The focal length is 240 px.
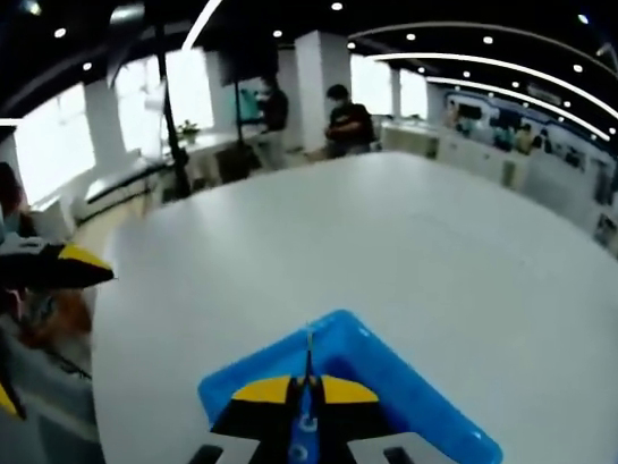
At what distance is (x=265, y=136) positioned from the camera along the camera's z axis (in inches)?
76.99

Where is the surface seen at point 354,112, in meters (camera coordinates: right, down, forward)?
(0.420, -1.115, 2.013)

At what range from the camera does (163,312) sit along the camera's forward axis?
23.8cm

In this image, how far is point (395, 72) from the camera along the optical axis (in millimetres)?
4423

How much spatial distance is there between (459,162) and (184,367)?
2625 mm

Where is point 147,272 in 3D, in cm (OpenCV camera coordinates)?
(-24.9, 5.7, 30.8)

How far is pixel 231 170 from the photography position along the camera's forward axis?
2.484 m

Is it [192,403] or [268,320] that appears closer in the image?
[192,403]

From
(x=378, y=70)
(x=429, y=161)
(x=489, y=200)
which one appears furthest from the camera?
(x=378, y=70)

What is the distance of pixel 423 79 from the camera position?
4784 mm

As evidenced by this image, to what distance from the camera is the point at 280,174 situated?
2.329 feet

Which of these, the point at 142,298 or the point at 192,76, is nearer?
the point at 142,298

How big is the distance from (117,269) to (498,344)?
22.13 inches

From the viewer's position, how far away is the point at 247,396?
0.070m

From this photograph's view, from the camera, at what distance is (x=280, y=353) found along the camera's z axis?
0.150 m

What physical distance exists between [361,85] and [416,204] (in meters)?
4.782

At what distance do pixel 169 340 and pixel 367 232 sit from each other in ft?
1.060

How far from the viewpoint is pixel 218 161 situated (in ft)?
7.981

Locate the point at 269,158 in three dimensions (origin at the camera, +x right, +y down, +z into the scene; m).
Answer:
(-0.350, -0.666, 2.065)

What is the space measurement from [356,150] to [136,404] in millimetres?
2225

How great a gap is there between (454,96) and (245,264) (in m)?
6.502

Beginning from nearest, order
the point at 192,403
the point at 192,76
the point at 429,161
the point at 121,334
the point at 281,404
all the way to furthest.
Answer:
1. the point at 281,404
2. the point at 192,403
3. the point at 121,334
4. the point at 429,161
5. the point at 192,76

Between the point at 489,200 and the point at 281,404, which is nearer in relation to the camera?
the point at 281,404
